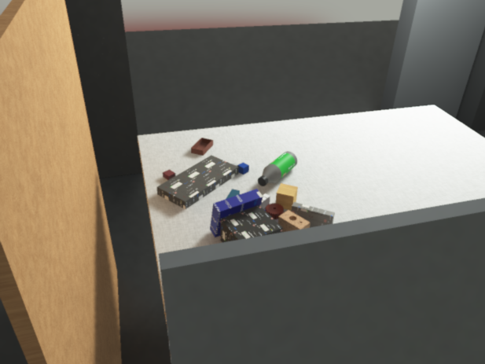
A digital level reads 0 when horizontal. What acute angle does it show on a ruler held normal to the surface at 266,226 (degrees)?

approximately 90 deg

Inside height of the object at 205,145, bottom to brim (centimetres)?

approximately 2 cm

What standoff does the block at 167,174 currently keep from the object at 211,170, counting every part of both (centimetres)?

approximately 2 cm

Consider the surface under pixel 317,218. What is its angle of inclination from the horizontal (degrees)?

approximately 90 deg

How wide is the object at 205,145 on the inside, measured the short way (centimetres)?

approximately 4 cm

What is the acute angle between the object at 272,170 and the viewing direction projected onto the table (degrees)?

approximately 35 deg

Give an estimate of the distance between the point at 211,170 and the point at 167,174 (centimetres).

approximately 13 cm

